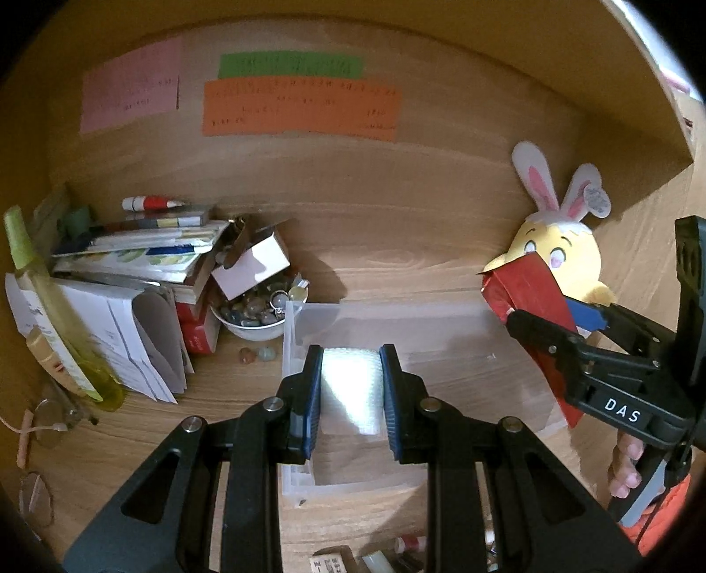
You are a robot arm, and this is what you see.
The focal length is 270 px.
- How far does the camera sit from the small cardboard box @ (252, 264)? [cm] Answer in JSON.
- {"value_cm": 24.1}
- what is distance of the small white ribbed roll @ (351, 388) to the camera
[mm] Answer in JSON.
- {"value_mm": 99}
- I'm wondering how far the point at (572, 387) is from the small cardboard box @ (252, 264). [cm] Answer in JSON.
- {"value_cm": 25.8}
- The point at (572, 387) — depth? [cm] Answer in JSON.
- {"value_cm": 9.0}
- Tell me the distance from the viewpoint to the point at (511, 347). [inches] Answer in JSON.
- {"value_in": 12.6}
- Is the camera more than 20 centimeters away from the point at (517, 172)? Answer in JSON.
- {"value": true}
